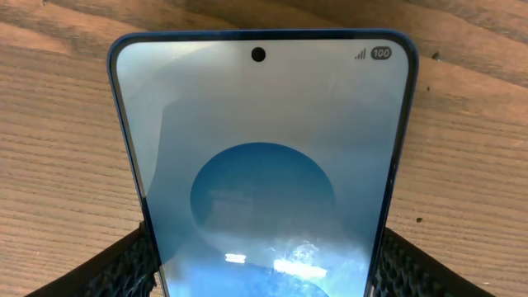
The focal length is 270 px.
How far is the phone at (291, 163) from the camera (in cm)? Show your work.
True size ≈ 8.0 cm
Endpoints: (130, 163), (397, 163)
Size in pixels = 397 - 130 = 267 px
Distance = focal length × true size / size in pixels = 270 × 8.0 / 267 = 8.1 cm
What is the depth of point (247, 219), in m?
0.086
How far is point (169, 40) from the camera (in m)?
0.069
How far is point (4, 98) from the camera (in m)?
0.112
